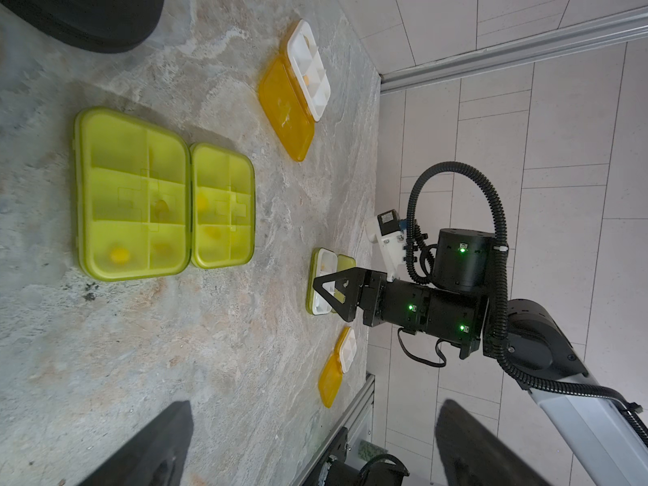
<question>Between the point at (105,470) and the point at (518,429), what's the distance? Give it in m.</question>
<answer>0.776 m</answer>
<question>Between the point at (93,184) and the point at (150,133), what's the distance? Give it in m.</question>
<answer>0.046 m</answer>
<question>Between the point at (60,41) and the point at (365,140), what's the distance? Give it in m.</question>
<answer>0.484 m</answer>
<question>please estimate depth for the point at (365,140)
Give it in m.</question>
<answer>0.565 m</answer>
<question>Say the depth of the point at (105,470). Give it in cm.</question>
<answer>5.7 cm</answer>
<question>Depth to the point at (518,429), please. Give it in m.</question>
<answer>0.583 m</answer>
